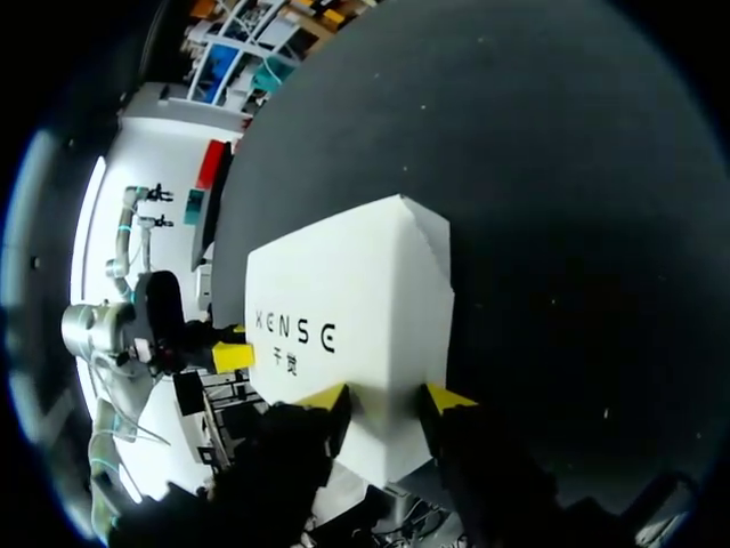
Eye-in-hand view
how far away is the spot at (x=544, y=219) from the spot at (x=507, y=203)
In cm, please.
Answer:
2.1cm
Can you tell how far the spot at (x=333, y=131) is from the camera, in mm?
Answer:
206mm
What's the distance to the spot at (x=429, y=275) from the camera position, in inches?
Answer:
4.3in
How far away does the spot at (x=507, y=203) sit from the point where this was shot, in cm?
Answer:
10.3cm
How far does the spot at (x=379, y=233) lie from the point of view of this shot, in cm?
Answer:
10.2cm
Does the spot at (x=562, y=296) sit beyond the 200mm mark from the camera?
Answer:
nope
